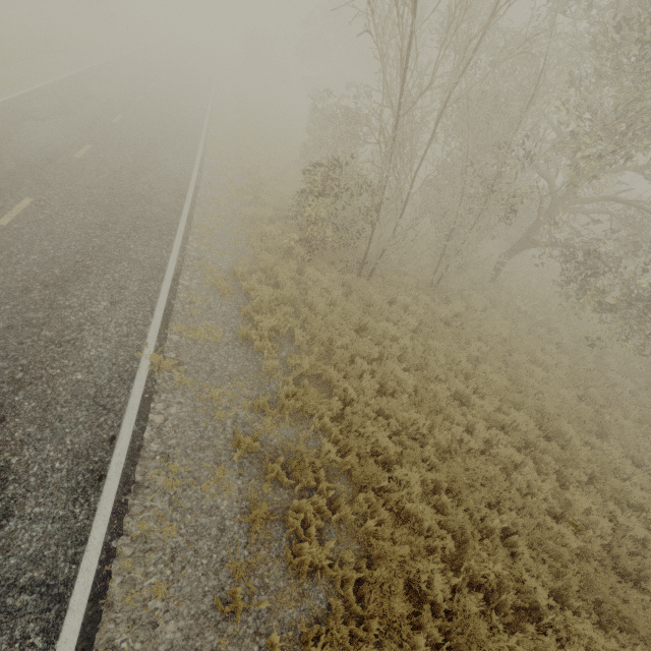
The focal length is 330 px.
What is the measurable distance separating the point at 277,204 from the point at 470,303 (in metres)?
8.87

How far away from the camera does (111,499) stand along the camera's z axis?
4457 millimetres

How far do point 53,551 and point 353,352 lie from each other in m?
6.46

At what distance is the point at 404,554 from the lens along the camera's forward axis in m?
4.89

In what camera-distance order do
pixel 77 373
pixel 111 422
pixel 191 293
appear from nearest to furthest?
1. pixel 111 422
2. pixel 77 373
3. pixel 191 293

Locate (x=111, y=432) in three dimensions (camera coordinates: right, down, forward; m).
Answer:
(-3.34, 1.67, 5.07)

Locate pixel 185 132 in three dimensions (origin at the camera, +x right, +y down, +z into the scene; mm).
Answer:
(-7311, -10076, 17016)

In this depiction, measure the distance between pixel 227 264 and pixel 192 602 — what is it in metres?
7.87

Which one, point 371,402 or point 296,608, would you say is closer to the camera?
point 296,608

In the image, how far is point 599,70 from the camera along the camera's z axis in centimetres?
824

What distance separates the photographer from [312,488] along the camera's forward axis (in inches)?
222

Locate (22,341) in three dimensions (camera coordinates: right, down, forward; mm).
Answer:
(-5215, 272, 5609)

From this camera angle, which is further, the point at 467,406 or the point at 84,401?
the point at 467,406

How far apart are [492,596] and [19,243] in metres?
11.6

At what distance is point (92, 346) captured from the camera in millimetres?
6023

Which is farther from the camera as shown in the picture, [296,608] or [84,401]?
[84,401]

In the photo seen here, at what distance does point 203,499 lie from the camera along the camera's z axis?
496cm

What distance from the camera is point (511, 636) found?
4.78m

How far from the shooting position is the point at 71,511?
421 cm

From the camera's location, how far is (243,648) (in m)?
3.93

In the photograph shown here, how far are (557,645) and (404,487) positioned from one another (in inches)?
112

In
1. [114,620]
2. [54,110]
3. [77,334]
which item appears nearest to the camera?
[114,620]
